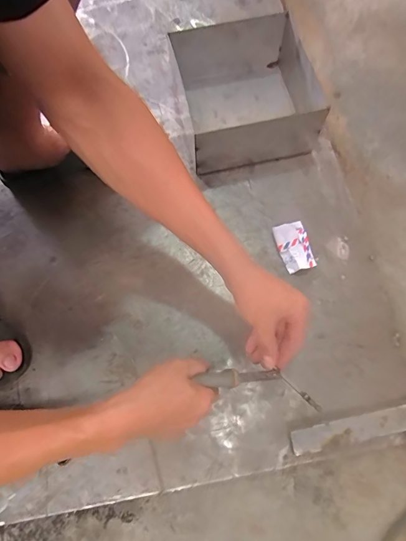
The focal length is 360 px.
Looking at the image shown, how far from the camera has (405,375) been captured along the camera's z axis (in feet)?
1.623

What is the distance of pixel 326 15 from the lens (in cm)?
76.4

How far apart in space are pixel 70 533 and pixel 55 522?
25mm

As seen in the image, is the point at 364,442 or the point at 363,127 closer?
the point at 364,442

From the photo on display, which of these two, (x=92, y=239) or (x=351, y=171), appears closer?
(x=92, y=239)

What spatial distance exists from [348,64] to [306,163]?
26.9 centimetres

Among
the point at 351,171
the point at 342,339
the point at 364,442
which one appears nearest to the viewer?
the point at 364,442

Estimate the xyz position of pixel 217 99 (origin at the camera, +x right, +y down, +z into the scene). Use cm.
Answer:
(2.6, -30.4, 64.4)

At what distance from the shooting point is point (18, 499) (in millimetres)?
466

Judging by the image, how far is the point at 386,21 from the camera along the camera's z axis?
2.463ft

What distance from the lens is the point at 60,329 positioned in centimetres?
53.4

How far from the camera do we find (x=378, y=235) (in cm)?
60.2

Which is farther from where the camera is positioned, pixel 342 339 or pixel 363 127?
pixel 363 127

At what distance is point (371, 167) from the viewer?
0.638 meters

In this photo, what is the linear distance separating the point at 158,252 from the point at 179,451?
0.924ft

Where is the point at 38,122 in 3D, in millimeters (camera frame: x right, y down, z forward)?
(-239, -216, 529)

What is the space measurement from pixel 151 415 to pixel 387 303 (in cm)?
38.7

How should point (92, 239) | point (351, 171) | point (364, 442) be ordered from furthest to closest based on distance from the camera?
point (351, 171) > point (92, 239) > point (364, 442)

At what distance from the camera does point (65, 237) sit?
573 mm

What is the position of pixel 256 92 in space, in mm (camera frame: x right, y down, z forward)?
(96, -316, 646)

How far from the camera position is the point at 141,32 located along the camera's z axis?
70.2 cm

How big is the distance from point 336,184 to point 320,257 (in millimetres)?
138

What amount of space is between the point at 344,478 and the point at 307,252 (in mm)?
316
